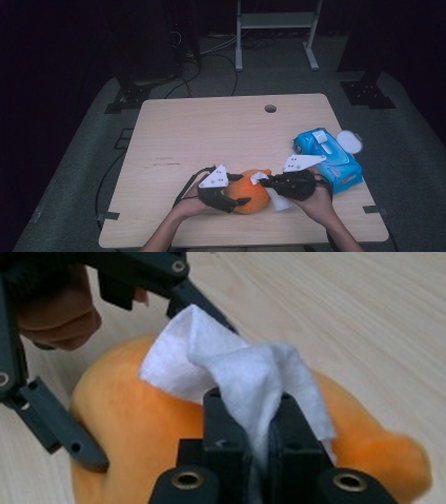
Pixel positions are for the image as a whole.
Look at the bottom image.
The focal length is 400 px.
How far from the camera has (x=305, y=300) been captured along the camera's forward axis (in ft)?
1.079

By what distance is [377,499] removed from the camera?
0.064m

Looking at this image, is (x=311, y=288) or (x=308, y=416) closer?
(x=308, y=416)

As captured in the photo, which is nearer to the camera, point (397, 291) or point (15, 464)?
point (15, 464)

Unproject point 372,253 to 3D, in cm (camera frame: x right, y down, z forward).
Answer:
(13.6, -11.4, 36.8)

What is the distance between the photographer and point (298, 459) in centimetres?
7.3

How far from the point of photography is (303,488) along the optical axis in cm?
7.5

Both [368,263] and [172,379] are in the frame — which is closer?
[172,379]

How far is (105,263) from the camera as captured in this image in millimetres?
169

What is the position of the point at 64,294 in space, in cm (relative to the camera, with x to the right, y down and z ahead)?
(-7.5, -3.9, 18.4)

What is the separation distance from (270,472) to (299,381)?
32mm

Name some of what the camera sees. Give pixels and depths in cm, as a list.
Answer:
- crumpled white wipe (231, 365): 8.9 cm

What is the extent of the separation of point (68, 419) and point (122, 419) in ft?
0.077

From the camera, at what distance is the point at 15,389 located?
0.136m

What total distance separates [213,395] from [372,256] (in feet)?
1.053

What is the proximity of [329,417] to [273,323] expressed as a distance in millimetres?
214

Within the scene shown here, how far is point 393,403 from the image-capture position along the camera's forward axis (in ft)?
0.832

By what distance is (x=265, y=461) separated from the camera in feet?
0.278
